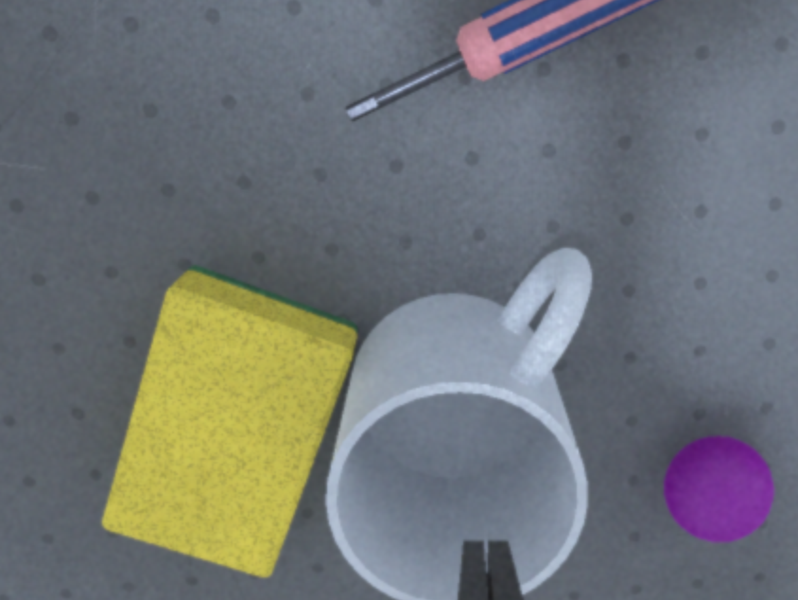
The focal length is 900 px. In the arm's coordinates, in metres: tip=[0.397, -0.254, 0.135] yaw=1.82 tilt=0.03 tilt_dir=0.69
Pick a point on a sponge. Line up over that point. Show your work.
Sponge: pixel (227, 421)
Going straight down, the gripper lands at: (461, 321)
Gap right in the picture ≈ -0.079 m
Gap up in the picture ≈ -0.028 m
Picture right, in the arm's axes = (cos(yaw), sin(yaw)) = (cos(1.82), sin(1.82)) = (-0.247, 0.969)
Picture up, in the arm's axes = (-sin(yaw), cos(yaw)) = (-0.969, -0.247)
Move = gap right * picture right + gap up * picture up = -0.079 * (-0.247, 0.969) + (-0.028) * (-0.969, -0.247) = (0.047, -0.070) m
New position = tip + move = (0.397, -0.254) + (0.047, -0.070) = (0.444, -0.324) m
Distance to move = sqrt(0.047^2 + (-0.070)^2) = 0.084 m
Already lined up (within 0.02 m)? 0.084 >= 0.02, so no
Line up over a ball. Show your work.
Ball: pixel (719, 489)
Going straight down, the gripper lands at: (461, 321)
Gap right in the picture ≈ 0.093 m
Gap up in the picture ≈ -0.049 m
Picture right, in the arm's axes = (cos(yaw), sin(yaw)) = (cos(1.82), sin(1.82)) = (-0.247, 0.969)
Picture up, in the arm's axes = (-sin(yaw), cos(yaw)) = (-0.969, -0.247)
Move = gap right * picture right + gap up * picture up = 0.093 * (-0.247, 0.969) + (-0.049) * (-0.969, -0.247) = (0.025, 0.102) m
New position = tip + move = (0.397, -0.254) + (0.025, 0.102) = (0.422, -0.152) m
Distance to move = sqrt(0.025^2 + 0.102^2) = 0.105 m
Already lined up (within 0.02 m)? 0.105 >= 0.02, so no
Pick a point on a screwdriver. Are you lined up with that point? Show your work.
Screwdriver: pixel (543, 19)
Going straight down, the gripper lands at: (461, 321)
Gap right in the picture ≈ 0.023 m
Gap up in the picture ≈ 0.102 m
Picture right, in the arm's axes = (cos(yaw), sin(yaw)) = (cos(1.82), sin(1.82)) = (-0.247, 0.969)
Picture up, in the arm's axes = (-sin(yaw), cos(yaw)) = (-0.969, -0.247)
Move = gap right * picture right + gap up * picture up = 0.023 * (-0.247, 0.969) + 0.102 * (-0.969, -0.247) = (-0.105, -0.003) m
New position = tip + move = (0.397, -0.254) + (-0.105, -0.003) = (0.292, -0.257) m
Distance to move = sqrt((-0.105)^2 + (-0.003)^2) = 0.105 m
Lined up (within 0.02 m)? 0.105 >= 0.02, so no
